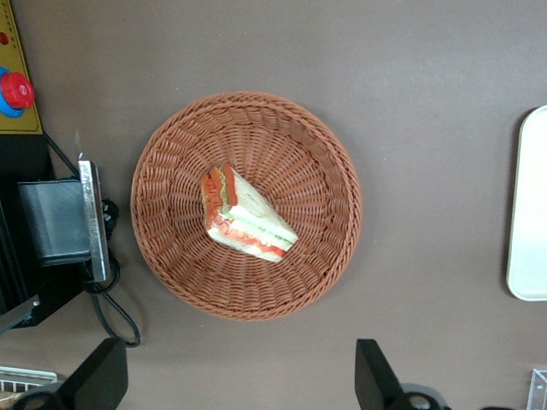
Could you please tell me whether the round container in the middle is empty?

No, there is a sandwich in it.

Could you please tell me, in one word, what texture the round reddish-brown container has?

Woven

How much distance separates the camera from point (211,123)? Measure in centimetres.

49.6 cm

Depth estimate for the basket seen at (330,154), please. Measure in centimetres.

47.7 cm

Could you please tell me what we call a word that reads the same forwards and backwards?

A palindrome

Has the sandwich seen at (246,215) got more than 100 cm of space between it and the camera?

No

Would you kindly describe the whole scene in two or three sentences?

A round wicker basket holding a sandwich sits on a plain grey-brown surface. On the left are a yellow panel with a red button, some black and metal equipment and a black cable, while part of a white tray-like object is visible on the right. Dark gripper parts show along the bottom edge.

